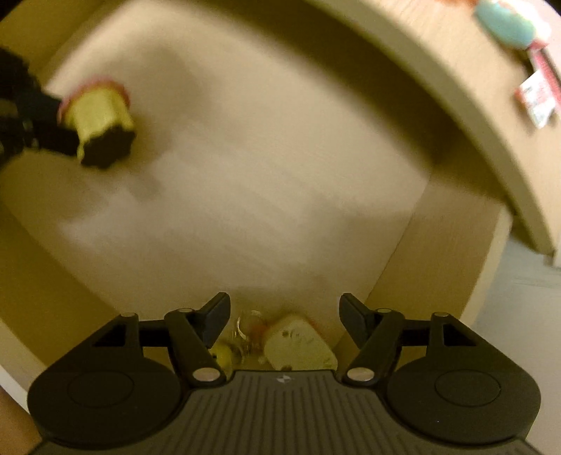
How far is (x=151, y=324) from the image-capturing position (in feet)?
0.256

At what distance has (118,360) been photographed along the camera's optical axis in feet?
0.172

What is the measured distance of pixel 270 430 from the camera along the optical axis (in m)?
0.039

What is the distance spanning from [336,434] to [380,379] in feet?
0.070

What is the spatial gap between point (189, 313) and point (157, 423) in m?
0.055

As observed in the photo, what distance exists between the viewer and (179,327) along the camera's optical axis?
77 mm

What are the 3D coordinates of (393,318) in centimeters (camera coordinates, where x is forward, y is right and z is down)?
(8.5, 4.0, 3.1)

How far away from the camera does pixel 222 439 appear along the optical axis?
3.5 centimetres

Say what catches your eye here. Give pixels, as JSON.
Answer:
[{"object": "pale cream keychain toy", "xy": [298, 344]}, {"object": "small yellow bell", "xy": [222, 354]}, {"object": "drawer walls", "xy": [438, 252]}]

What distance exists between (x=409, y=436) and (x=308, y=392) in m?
0.025

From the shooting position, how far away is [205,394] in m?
0.047

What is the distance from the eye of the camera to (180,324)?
0.079 m

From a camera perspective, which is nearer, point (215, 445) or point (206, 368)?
point (215, 445)

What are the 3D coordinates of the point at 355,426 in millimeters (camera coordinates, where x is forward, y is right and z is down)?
(39, 14, 38)

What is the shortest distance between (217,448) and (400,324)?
7.1 cm

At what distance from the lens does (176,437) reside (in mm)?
33

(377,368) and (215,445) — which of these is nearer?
(215,445)

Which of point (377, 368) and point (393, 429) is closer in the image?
point (393, 429)
